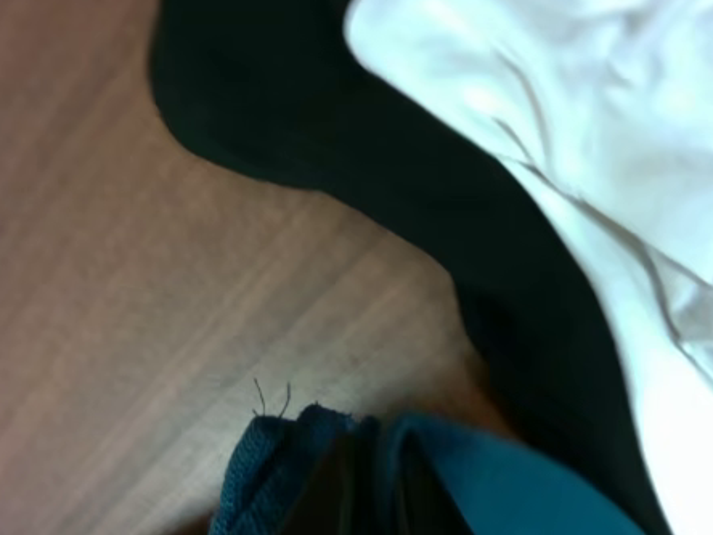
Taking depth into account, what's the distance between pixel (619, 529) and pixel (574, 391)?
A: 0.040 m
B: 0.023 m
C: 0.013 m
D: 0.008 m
A
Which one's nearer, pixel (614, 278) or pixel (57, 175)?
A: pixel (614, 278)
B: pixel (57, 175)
A
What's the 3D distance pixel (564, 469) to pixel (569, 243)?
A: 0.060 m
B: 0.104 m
A
